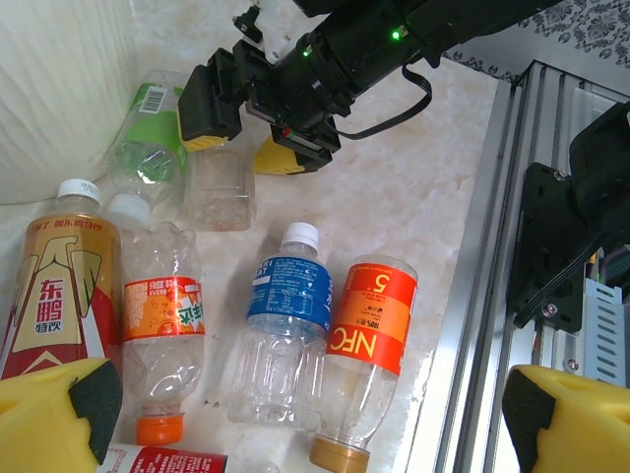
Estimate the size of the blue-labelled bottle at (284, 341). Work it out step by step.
Actual size: about 15.4 cm
Endpoints: (273, 425), (300, 223)
Size in the image = sqrt((300 - 273)^2 + (425 - 223)^2) = 204 px
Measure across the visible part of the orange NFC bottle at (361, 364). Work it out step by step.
Actual size: about 5.5 cm
Endpoints: (325, 357), (399, 372)
Size in the image = sqrt((399 - 325)^2 + (372 - 357)^2) = 76 px
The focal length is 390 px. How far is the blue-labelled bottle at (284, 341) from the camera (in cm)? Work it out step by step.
Distance = focal length * actual size / size in the image = 390 * 15.4 / 204 = 29.4 cm
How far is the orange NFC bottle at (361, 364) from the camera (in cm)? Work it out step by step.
Distance = focal length * actual size / size in the image = 390 * 5.5 / 76 = 28.2 cm
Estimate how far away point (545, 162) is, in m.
0.471
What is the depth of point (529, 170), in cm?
45.2
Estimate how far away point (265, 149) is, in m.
0.382
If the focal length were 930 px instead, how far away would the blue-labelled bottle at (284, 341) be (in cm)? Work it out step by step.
Distance = focal length * actual size / size in the image = 930 * 15.4 / 204 = 70.2 cm
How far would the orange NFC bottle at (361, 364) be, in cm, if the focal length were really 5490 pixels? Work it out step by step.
Distance = focal length * actual size / size in the image = 5490 * 5.5 / 76 = 397.3 cm
